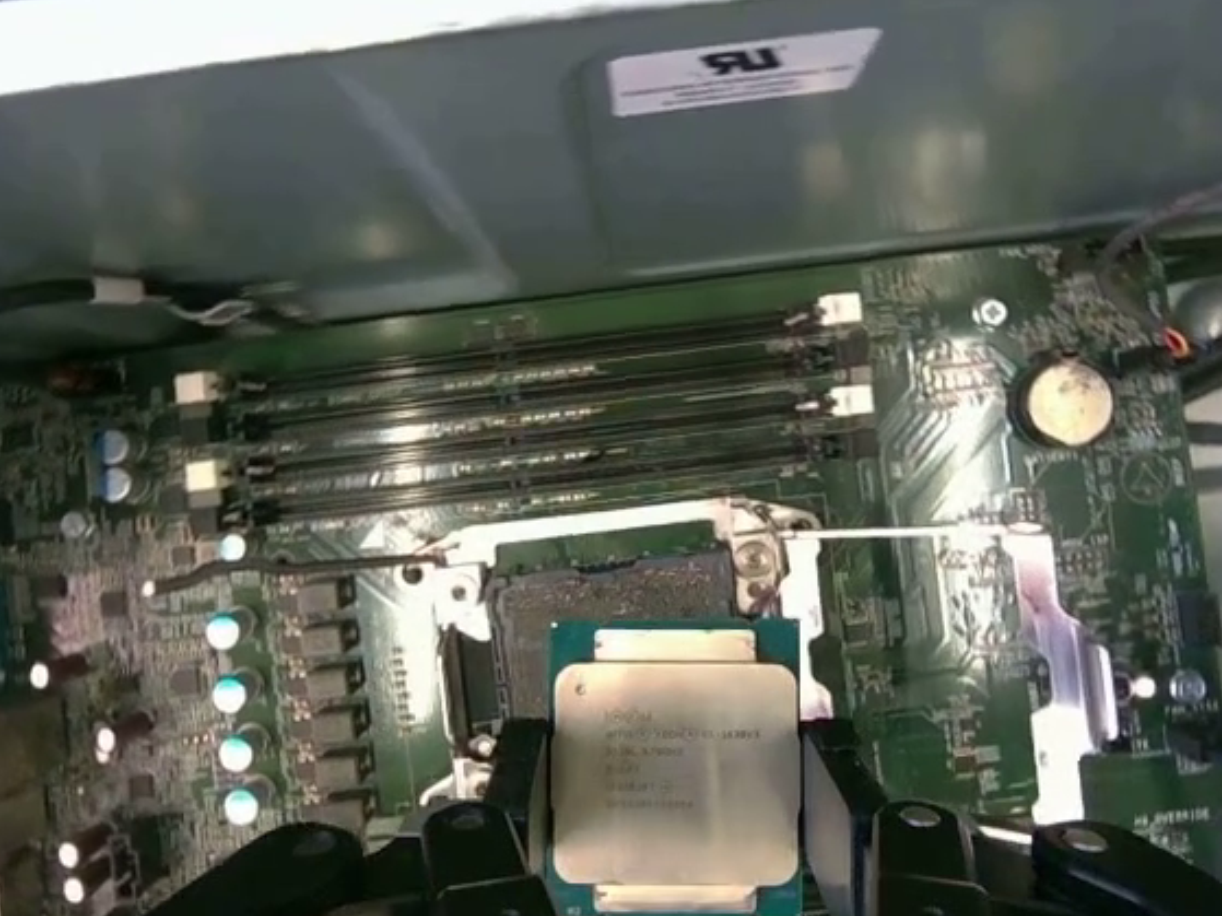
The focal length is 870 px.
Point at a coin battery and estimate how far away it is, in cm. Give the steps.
Position in the image: (1063, 401)
Opposite edges: (1011, 402), (1113, 402)
Apparent size = 1113 − 1011 = 102 px
Actual size ≈ 2.3 cm
Depth = focal length × actual size / apparent size = 870 × 2.3 / 102 = 19.6 cm
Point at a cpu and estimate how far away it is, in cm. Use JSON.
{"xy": [674, 768], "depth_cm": 15.0}
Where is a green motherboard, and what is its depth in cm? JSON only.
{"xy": [954, 611], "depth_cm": 20.8}
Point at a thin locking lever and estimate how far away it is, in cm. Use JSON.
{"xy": [910, 534], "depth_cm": 20.8}
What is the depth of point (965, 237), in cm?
20.6
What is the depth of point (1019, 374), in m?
0.209
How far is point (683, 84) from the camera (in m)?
0.103
